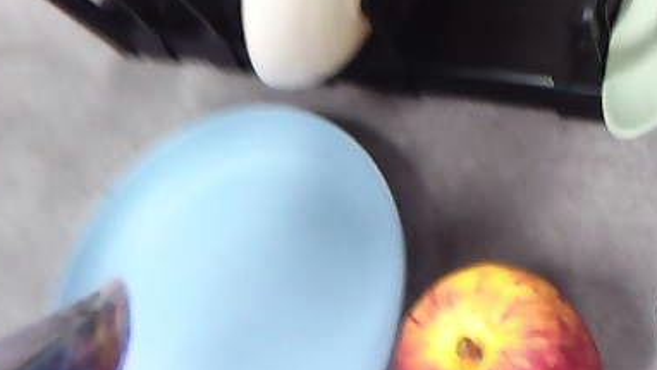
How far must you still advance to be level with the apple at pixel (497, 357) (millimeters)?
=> 110 millimeters
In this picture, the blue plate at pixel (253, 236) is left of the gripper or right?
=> left
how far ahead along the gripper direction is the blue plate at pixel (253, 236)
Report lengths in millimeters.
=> 250 millimeters
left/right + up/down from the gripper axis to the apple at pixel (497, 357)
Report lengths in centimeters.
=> 3.3 centimeters right and 9.0 centimeters down
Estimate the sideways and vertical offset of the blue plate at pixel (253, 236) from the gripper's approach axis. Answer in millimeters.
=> 78 millimeters left and 115 millimeters down
